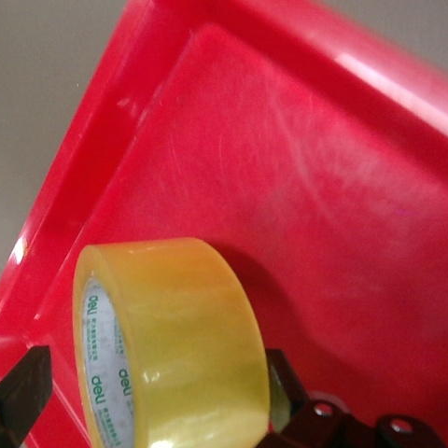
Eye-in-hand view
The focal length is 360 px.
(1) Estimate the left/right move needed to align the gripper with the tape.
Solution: Right by 0.7cm.
